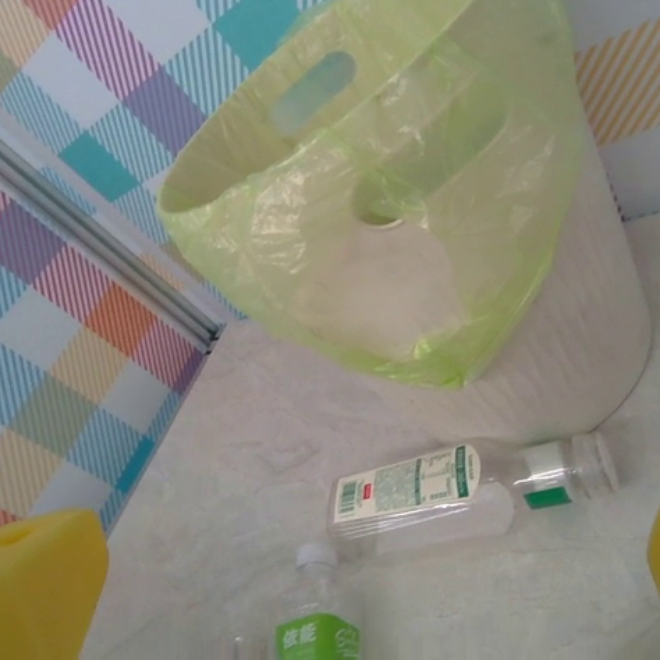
far object the pale green bag at (371, 199) vs the small bottle at (464, 492):
The small bottle
width of the small bottle at (464, 492) in scene:
67 mm
distance between the small bottle at (464, 492) and the pale green bag at (371, 199):
214 mm
the small bottle at (464, 492) len:
202 mm
